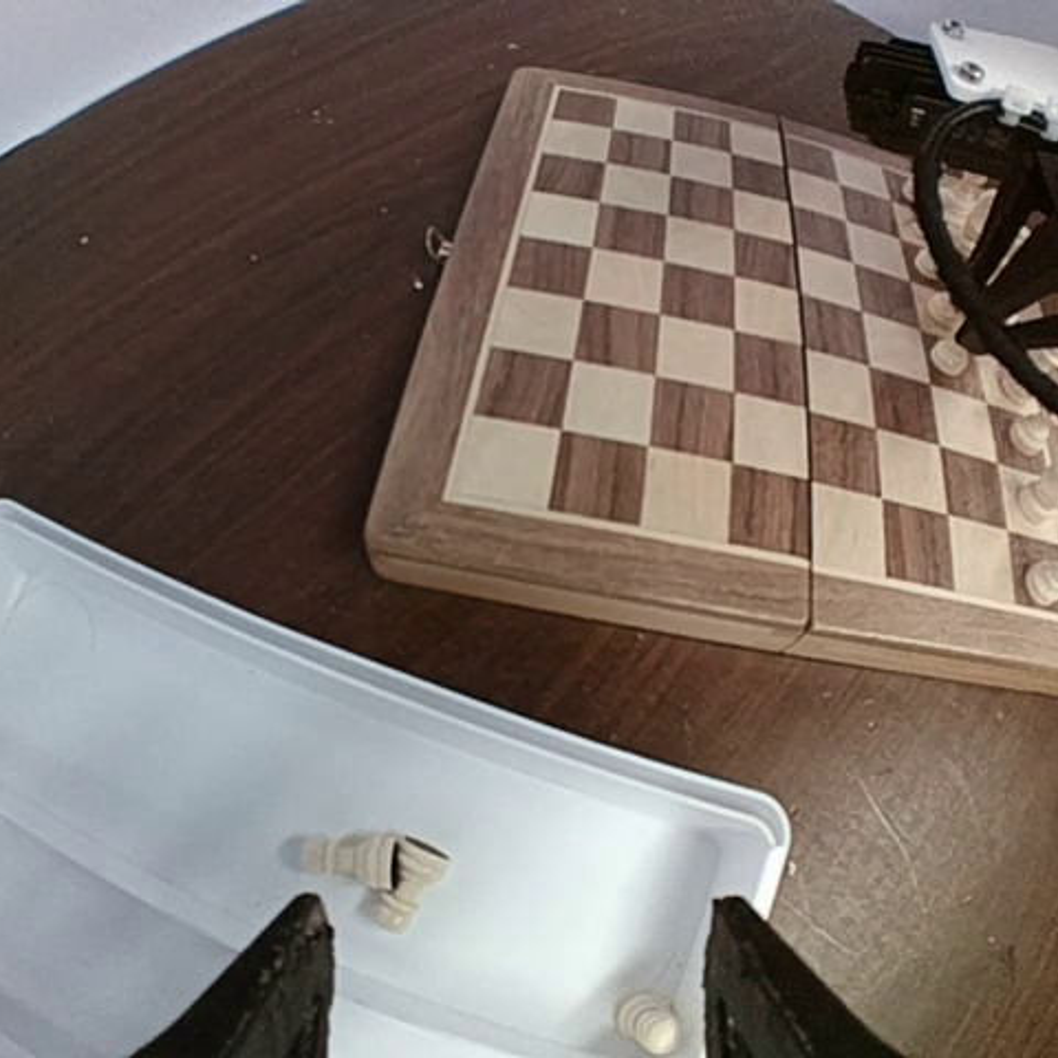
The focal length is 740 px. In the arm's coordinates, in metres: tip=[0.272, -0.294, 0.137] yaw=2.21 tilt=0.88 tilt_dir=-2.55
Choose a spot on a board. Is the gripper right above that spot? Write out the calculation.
Board: pixel (671, 397)
Spot straight below the gripper: (496, 910)
Gap right in the picture ~ 0.058 m
Gap up in the picture ~ 0.166 m
Picture right, in the arm's axes = (cos(yaw), sin(yaw)) = (cos(2.21), sin(2.21)) = (-0.597, 0.803)
Picture up, in the arm's axes = (-sin(yaw), cos(yaw)) = (-0.803, -0.597)
Move = gap right * picture right + gap up * picture up = 0.058 * (-0.597, 0.803) + 0.166 * (-0.803, -0.597) = (-0.168, -0.053) m
Goal = tip + move = (0.272, -0.294) + (-0.168, -0.053) = (0.104, -0.347) m
Distance to move = sqrt((-0.168)**2 + (-0.053)**2) = 0.176 m
Lined up (within 0.02 m)? 0.176 >= 0.02, so no
